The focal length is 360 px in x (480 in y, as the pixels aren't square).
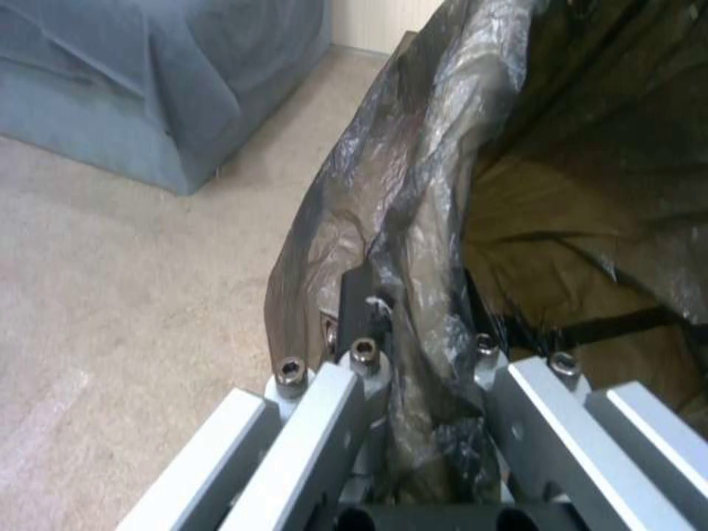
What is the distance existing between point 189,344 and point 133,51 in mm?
372

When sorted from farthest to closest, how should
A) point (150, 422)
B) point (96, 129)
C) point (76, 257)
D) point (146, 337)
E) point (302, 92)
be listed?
point (302, 92) > point (96, 129) > point (76, 257) > point (146, 337) > point (150, 422)

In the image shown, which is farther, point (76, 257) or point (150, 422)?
point (76, 257)

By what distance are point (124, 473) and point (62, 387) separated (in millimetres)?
154

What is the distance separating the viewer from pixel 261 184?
31.03 inches

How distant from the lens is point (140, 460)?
1.435 ft

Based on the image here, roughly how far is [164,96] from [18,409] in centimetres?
40.0

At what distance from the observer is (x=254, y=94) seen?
818 millimetres

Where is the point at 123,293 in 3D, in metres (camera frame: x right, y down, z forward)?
(-0.380, 0.027, 0.593)

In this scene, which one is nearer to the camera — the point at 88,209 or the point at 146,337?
the point at 146,337

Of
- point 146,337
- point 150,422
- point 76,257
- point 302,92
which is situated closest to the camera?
point 150,422

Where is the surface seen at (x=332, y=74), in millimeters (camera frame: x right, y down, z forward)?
(-66, -468, 1141)

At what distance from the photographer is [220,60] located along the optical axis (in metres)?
0.667

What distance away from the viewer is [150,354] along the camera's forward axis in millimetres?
526

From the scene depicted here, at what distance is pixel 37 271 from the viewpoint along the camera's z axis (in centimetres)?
61.6

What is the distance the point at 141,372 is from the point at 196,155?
0.361 metres

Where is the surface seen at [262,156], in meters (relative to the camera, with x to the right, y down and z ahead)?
(-0.216, -0.203, 0.852)

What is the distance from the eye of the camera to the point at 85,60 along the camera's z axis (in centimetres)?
62.3

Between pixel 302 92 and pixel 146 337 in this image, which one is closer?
pixel 146 337

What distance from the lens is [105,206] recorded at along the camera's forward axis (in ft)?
2.380

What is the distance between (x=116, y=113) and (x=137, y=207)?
13.8 cm

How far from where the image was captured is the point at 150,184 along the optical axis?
30.35 inches

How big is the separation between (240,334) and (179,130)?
31.1 centimetres
